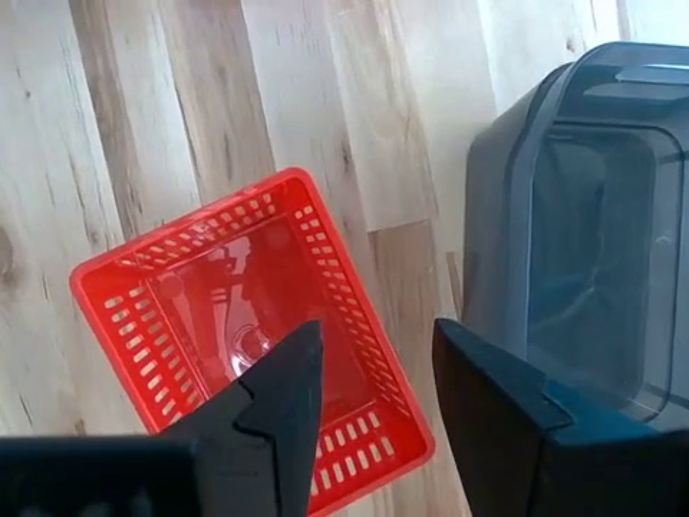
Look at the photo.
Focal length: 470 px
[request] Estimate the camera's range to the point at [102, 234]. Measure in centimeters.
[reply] 24.9 centimeters
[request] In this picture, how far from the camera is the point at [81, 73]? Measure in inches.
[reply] 9.5 inches
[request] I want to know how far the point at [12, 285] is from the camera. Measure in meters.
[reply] 0.243 meters
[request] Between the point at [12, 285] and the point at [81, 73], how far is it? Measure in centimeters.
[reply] 11.8 centimeters
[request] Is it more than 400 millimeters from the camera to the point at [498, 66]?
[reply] no
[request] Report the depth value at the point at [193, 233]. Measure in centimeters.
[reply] 21.7 centimeters
